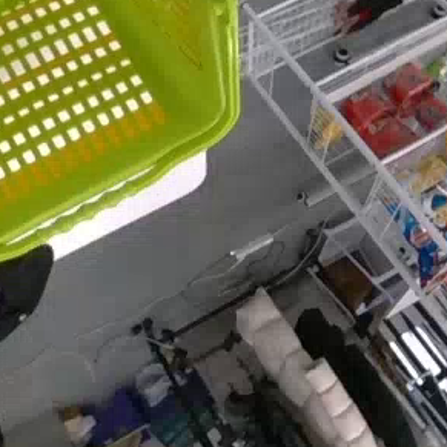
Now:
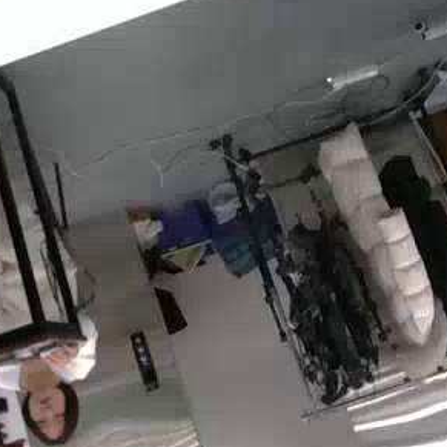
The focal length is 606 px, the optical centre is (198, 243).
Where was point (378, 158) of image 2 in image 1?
[290, 315]
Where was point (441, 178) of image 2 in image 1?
[350, 323]
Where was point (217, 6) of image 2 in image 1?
hidden
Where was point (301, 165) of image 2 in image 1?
[222, 334]
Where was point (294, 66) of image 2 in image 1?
[199, 247]
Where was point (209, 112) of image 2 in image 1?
[128, 301]
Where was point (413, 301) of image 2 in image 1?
[357, 445]
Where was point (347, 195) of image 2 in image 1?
[271, 355]
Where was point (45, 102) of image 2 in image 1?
out of view
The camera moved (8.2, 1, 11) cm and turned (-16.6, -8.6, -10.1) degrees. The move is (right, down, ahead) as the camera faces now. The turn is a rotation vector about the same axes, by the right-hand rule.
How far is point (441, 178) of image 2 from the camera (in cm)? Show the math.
Same point in image 1: (350, 323)
Lens distortion: small
Without the rotation = (350, 323) rotated by (16.6, 8.6, 10.1) degrees = (449, 182)
Parallax in x = 449 - 441 = 8 px, too small to triangulate
Depth ≈ 371.9 cm
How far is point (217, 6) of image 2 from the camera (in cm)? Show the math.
Same point in image 1: hidden, so can't triangulate
Depth ≈ 213.7 cm
